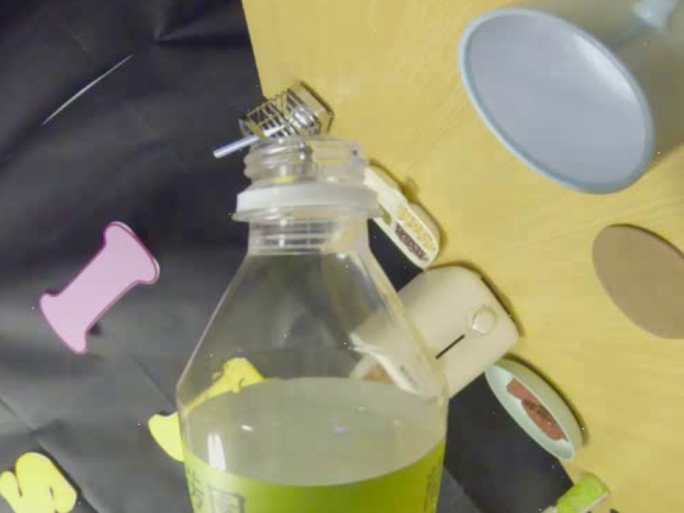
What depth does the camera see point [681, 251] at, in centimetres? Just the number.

24.6

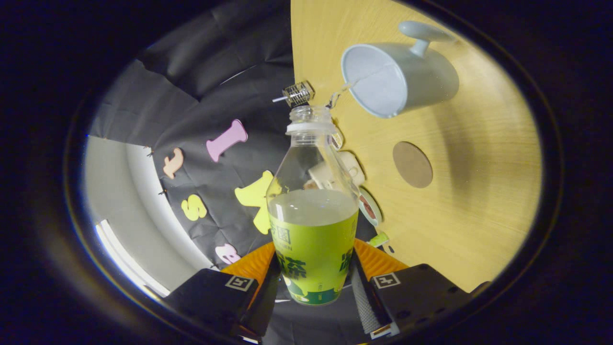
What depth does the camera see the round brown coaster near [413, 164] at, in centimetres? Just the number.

27.2

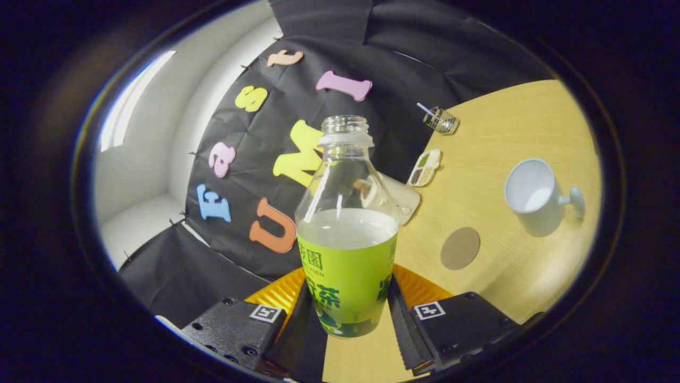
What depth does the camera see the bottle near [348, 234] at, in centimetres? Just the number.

8.3

